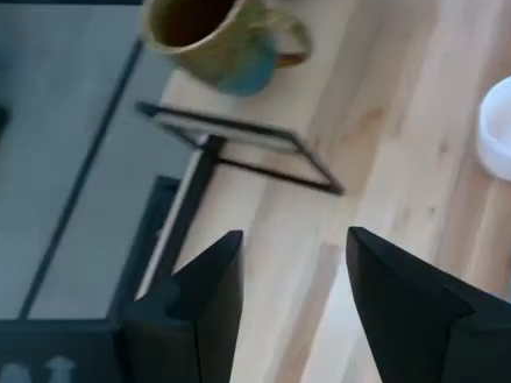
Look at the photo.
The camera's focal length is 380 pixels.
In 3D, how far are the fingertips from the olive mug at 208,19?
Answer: 29.2 cm.
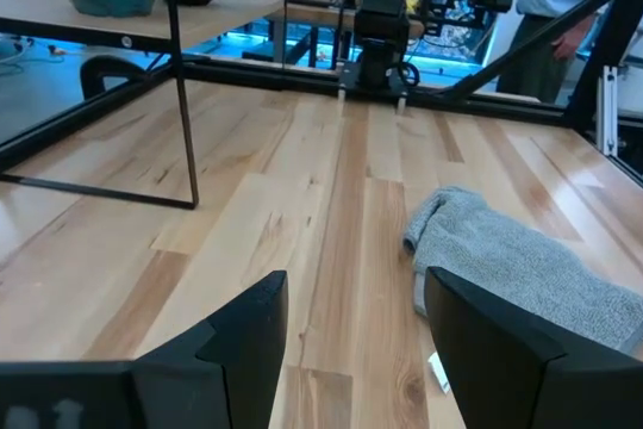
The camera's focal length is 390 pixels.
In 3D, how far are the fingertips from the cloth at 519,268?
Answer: 24.6 cm.
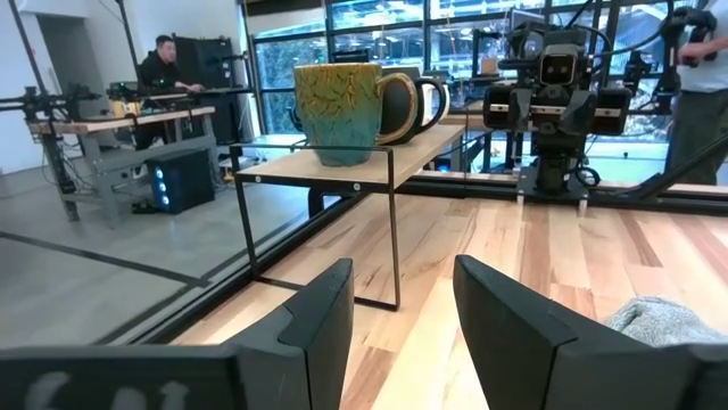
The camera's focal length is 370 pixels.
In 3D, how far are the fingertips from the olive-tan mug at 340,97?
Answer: 31.3 cm.
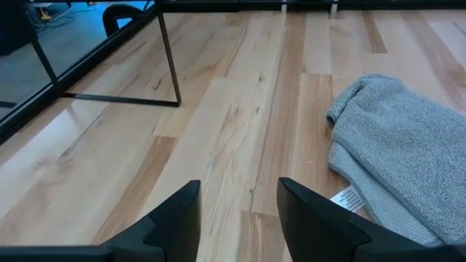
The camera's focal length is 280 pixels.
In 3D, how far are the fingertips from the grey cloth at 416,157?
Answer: 24.0 cm.
